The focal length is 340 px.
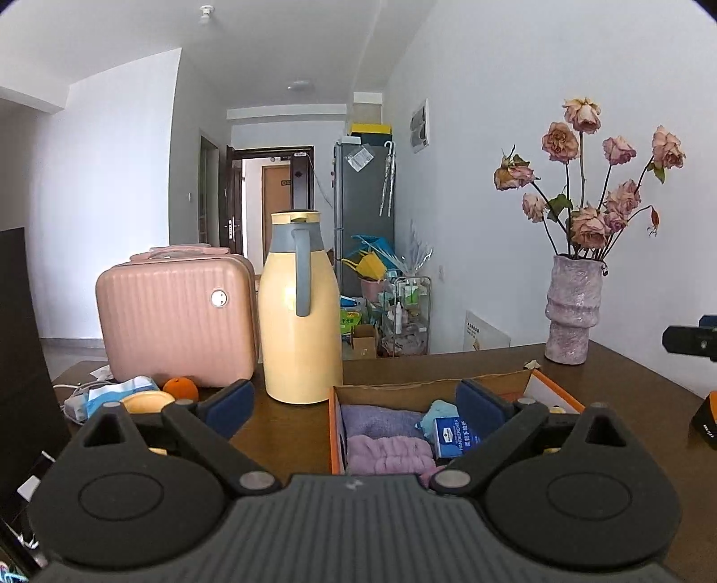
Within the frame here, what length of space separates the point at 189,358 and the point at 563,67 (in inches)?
51.73

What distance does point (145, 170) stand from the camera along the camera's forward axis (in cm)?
224.8

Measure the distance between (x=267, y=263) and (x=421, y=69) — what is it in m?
2.35

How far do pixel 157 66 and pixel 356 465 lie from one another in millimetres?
3309

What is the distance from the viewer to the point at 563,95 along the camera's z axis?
78.0 cm

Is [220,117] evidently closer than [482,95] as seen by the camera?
No

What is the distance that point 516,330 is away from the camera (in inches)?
49.18

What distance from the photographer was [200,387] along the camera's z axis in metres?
0.57

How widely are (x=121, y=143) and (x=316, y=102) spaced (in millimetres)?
2660

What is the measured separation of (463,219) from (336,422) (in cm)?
156.3

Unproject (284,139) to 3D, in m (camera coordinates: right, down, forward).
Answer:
(-1.021, -2.279, 4.316)

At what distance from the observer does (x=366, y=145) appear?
2.94 m

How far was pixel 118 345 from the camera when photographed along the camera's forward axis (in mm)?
499

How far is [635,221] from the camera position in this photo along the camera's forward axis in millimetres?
609

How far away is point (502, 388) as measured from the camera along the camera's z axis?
49.5 centimetres

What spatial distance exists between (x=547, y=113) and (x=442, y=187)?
106.8cm

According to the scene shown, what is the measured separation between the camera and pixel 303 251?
0.45 meters

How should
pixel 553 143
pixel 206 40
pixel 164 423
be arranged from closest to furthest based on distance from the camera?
pixel 164 423 → pixel 553 143 → pixel 206 40

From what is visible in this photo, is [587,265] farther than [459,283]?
No

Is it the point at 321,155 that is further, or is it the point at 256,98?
the point at 321,155

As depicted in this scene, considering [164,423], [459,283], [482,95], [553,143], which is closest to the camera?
[164,423]

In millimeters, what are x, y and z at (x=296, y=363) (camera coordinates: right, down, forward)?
(-94, 101, 520)

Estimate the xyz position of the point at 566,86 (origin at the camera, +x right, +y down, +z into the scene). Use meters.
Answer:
(0.678, -0.687, 0.756)
